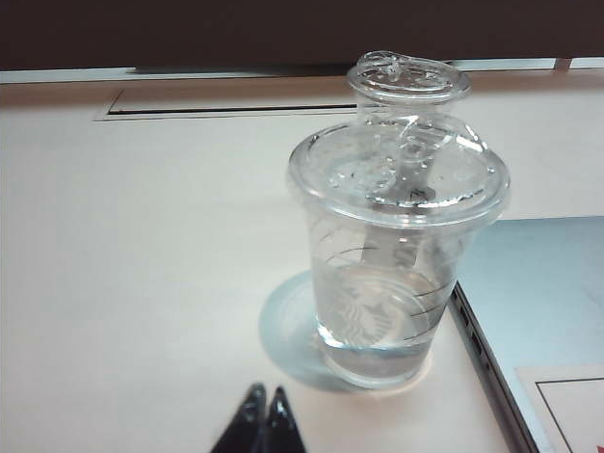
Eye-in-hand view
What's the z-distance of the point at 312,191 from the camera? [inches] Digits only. 6.9
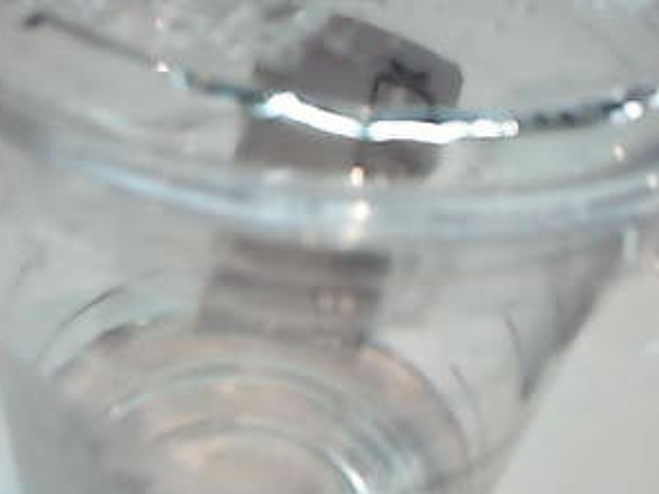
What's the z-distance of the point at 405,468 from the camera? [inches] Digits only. 8.4
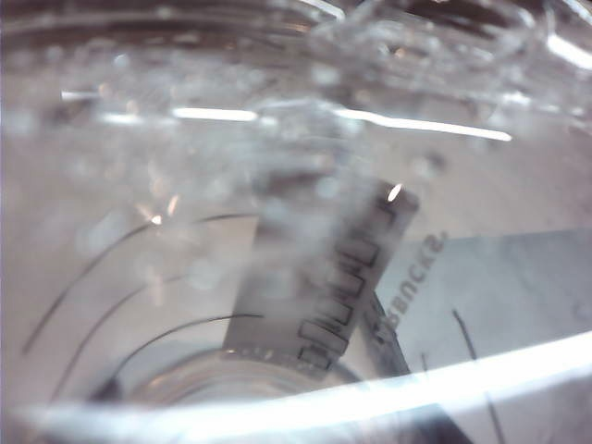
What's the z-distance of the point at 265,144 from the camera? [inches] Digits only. 8.5
